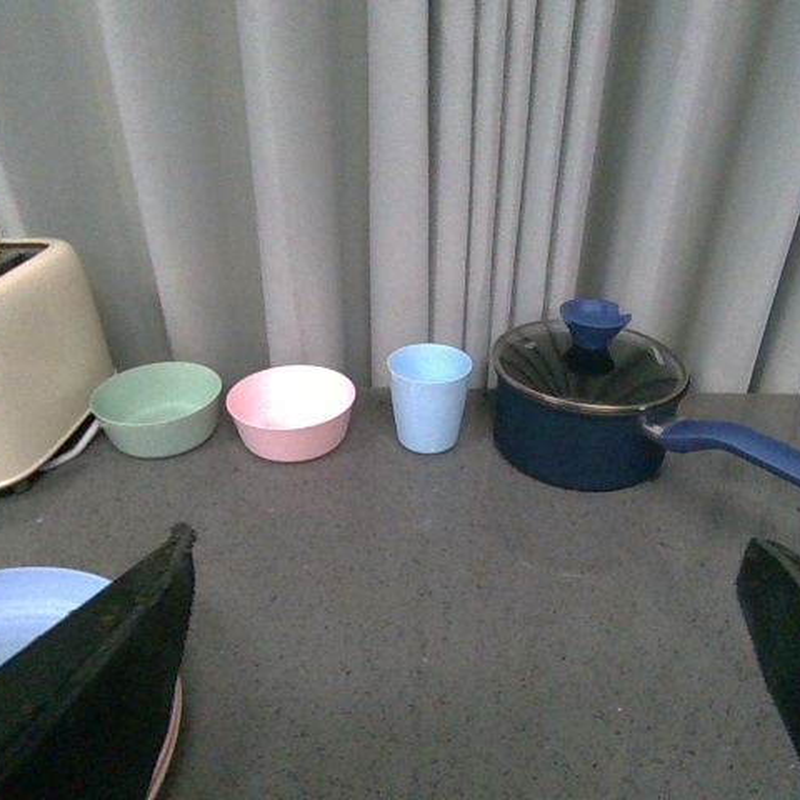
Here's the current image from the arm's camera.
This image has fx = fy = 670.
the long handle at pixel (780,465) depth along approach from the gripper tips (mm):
285
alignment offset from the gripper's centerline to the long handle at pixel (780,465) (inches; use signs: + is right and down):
(9.5, 7.2)
